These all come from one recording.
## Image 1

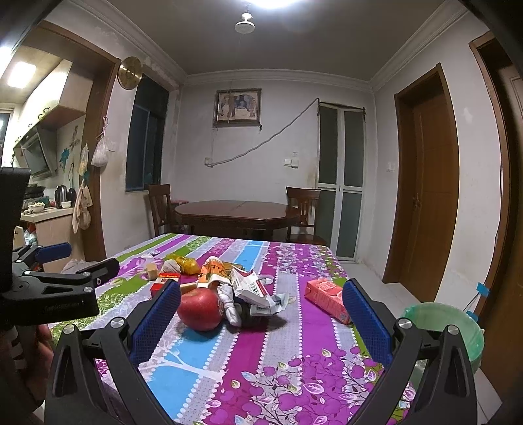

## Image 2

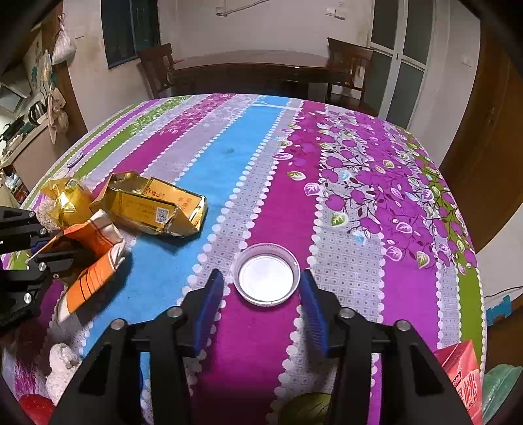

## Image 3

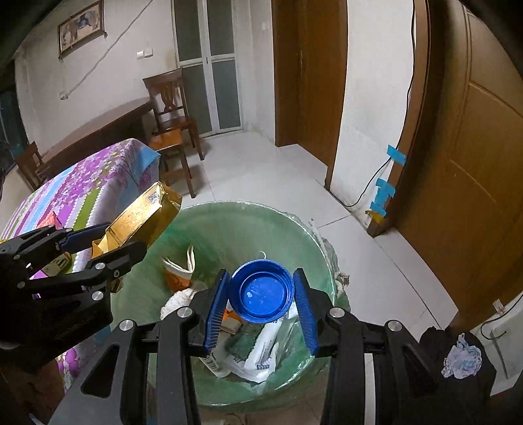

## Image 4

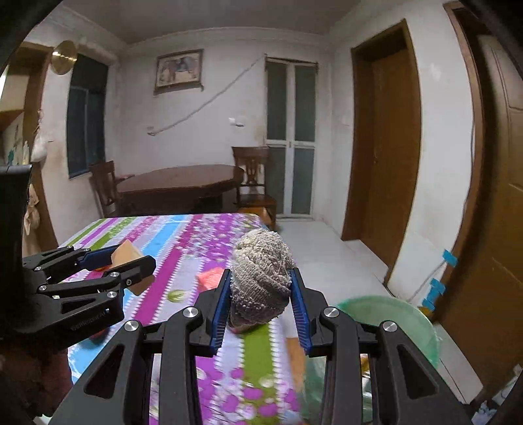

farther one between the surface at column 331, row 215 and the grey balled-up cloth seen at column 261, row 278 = surface at column 331, row 215
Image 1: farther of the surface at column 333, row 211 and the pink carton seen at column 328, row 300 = surface at column 333, row 211
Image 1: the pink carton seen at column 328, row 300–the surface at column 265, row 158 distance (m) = 2.25
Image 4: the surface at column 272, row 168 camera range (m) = 2.43
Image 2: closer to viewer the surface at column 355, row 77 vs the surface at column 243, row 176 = surface at column 243, row 176
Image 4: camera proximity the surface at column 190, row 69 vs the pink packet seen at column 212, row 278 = pink packet seen at column 212, row 278
